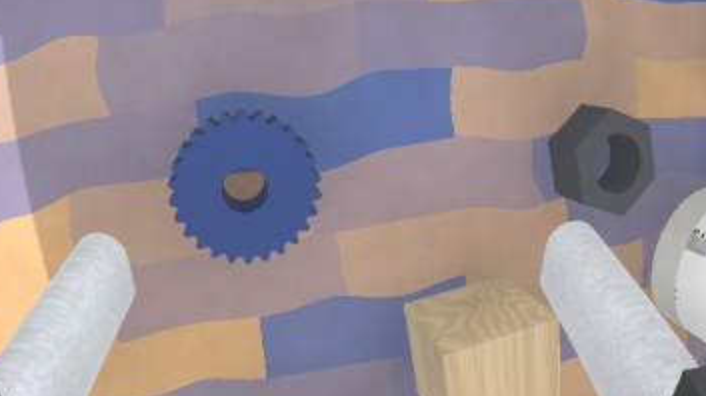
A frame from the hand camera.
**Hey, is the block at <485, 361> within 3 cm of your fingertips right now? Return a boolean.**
false

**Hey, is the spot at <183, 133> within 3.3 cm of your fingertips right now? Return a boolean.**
false

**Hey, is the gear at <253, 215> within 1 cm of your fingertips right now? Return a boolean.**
false

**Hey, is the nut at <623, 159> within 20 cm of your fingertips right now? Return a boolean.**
true

